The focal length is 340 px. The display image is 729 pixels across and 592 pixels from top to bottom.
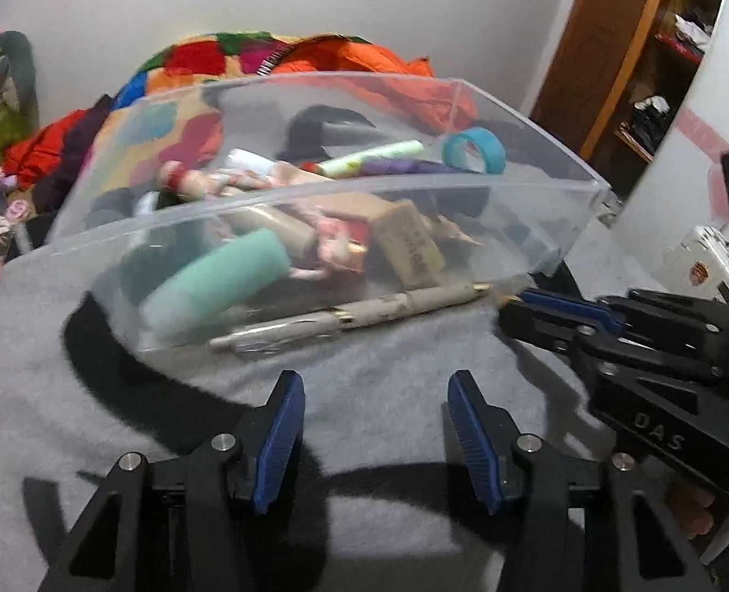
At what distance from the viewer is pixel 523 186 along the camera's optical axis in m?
0.124

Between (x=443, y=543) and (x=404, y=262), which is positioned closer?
(x=443, y=543)

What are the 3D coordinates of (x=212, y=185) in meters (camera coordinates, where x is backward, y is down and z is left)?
(-0.130, -0.048, 0.067)

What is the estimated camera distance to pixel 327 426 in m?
0.122

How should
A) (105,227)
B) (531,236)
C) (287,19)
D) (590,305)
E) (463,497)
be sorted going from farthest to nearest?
(287,19)
(531,236)
(590,305)
(463,497)
(105,227)

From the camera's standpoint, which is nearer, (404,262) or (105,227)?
(105,227)

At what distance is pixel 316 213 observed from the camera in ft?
0.342

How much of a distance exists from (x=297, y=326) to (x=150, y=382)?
0.237ft

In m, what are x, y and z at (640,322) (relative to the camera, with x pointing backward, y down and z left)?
(-0.122, 0.013, -0.135)

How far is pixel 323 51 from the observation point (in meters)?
0.431

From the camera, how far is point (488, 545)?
0.094 meters

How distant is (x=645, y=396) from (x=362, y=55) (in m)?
0.529

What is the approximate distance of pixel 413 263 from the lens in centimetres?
14.5

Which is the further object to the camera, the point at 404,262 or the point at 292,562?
the point at 404,262

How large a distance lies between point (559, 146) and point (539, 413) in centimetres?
15.5

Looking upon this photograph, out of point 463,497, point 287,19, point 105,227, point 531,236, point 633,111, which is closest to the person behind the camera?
point 105,227

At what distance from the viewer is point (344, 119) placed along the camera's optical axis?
23.0 cm

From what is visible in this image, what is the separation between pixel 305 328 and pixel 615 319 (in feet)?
0.475

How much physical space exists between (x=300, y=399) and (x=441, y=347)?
0.236 ft

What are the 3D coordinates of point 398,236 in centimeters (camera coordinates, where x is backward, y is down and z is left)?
(-12.8, -2.3, -1.3)

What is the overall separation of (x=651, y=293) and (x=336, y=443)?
0.584ft

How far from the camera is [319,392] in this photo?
0.430 ft

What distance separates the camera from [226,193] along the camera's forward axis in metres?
0.135
